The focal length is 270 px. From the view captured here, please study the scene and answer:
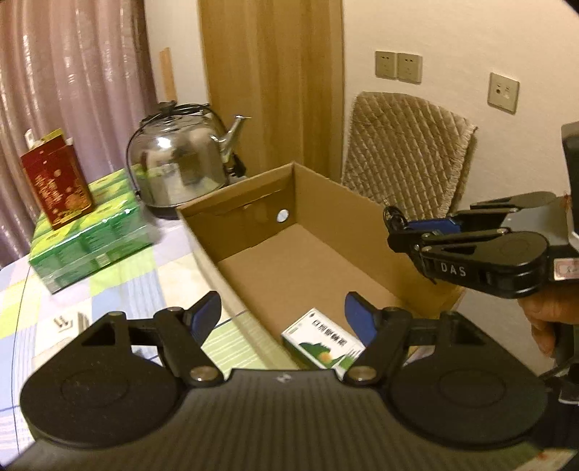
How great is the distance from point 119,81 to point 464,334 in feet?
5.014

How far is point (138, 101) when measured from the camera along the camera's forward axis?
1.141 m

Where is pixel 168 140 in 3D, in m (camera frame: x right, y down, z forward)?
(-0.242, -0.191, 0.506)

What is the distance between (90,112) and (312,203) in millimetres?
1297

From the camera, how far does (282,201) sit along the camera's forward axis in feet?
1.568

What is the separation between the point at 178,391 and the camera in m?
0.052

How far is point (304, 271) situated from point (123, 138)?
130.2 cm

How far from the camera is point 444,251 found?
15.3cm

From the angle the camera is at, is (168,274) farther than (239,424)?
Yes

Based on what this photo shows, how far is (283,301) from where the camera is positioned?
15.25 inches

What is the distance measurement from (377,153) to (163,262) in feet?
2.269

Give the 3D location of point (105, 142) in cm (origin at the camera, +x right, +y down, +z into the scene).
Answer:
(-94.4, -47.2, 114.0)

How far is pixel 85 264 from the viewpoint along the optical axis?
0.415m

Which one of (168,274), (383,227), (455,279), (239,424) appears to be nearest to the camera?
(239,424)

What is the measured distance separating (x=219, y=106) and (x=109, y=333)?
69.6cm

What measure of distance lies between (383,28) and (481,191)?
57.1cm

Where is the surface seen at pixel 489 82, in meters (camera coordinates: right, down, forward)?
(0.517, -0.378, 0.453)

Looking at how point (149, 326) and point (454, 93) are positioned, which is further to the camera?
point (454, 93)

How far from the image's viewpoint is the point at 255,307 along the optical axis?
0.382 meters

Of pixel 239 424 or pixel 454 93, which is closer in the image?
pixel 239 424

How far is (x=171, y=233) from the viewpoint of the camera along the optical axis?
529 mm

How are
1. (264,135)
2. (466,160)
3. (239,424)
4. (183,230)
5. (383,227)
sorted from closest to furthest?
(239,424) < (383,227) < (183,230) < (466,160) < (264,135)

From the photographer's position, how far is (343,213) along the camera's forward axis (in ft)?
1.313
